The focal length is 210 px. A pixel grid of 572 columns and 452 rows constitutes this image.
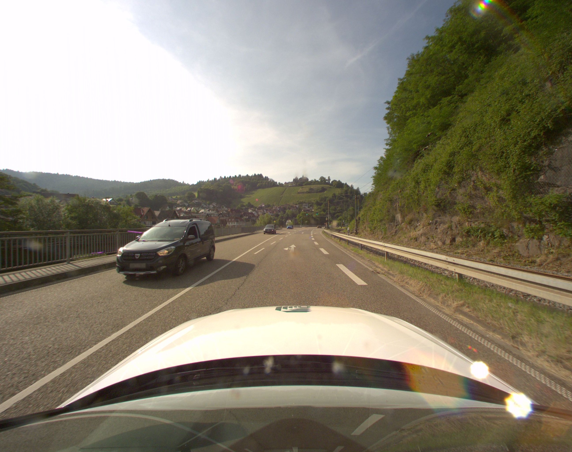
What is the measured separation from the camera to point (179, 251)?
7.29m

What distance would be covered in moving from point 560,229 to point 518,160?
3.57m

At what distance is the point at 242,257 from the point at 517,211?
1318 cm

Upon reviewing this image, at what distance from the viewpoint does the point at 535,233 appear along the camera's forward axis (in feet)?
32.6

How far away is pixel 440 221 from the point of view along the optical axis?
15.8 metres

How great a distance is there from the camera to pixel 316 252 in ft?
40.5

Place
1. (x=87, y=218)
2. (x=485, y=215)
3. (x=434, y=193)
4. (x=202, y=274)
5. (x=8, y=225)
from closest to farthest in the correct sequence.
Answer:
(x=202, y=274) → (x=485, y=215) → (x=434, y=193) → (x=8, y=225) → (x=87, y=218)

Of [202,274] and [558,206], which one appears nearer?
[202,274]

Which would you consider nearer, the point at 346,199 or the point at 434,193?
the point at 434,193

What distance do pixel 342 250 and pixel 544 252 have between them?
341 inches

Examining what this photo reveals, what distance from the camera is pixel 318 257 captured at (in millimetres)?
10208

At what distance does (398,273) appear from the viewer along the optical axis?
614 cm

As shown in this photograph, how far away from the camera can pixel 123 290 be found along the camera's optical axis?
5.22m

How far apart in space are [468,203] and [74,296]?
60.2ft

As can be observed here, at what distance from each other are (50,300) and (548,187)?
56.8ft

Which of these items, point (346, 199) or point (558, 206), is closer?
point (558, 206)

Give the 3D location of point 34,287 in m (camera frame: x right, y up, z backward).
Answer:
(-6.61, -1.61, -5.54)

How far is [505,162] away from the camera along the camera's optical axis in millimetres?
10702

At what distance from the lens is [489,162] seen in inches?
465

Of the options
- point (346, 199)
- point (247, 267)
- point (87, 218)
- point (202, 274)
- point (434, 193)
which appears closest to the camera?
point (202, 274)

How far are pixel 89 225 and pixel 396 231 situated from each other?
6384cm

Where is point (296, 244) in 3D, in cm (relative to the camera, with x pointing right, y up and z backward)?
(52, -161, -1789)

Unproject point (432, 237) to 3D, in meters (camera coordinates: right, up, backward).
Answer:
(10.60, -0.96, -15.90)
